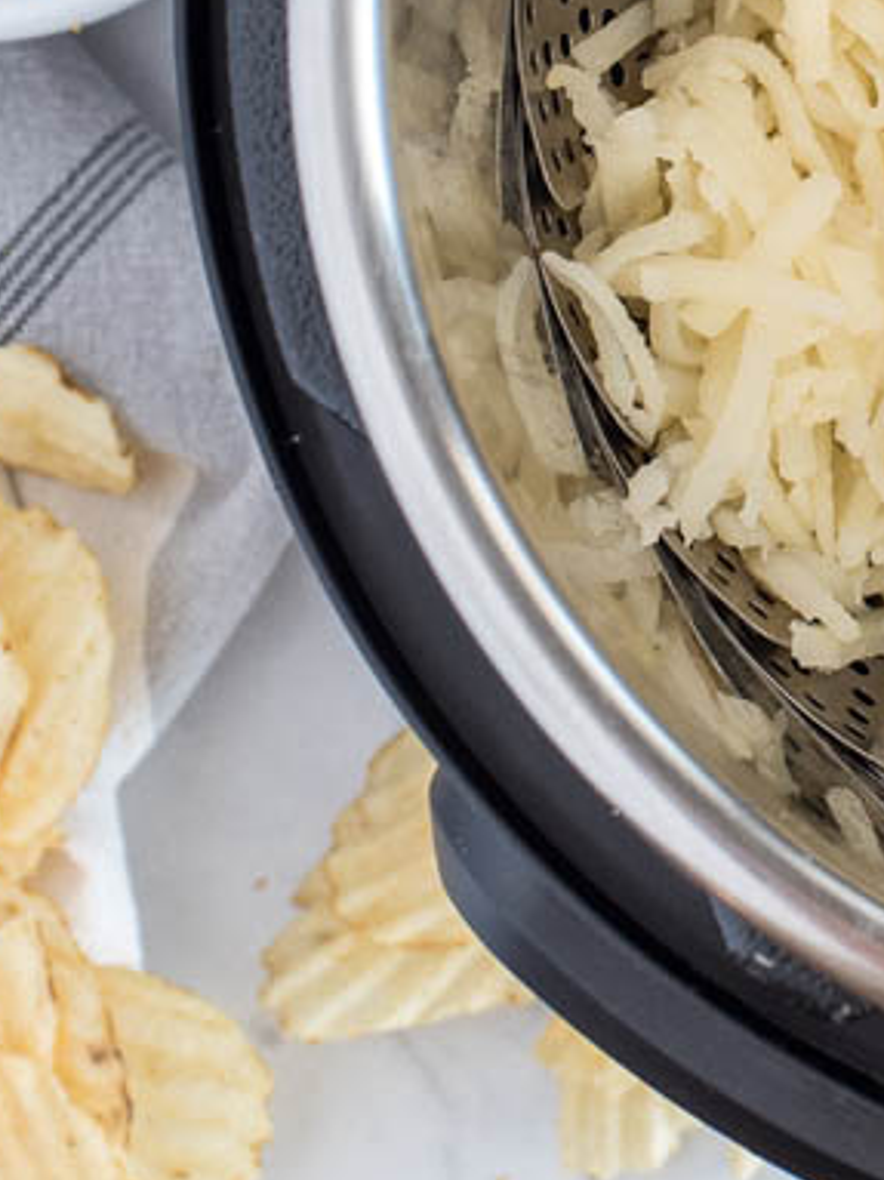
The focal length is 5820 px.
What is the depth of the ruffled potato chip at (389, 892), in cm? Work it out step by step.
Opposite edges: (398, 734), (512, 1008)
Real span ≈ 3.7 cm
Span in the image = sqrt((512 - 398)^2 + (1008 - 734)^2) = 297 px
Distance = focal length * real span / span in the image = 5820 * 3.7 / 297 = 72.5 cm
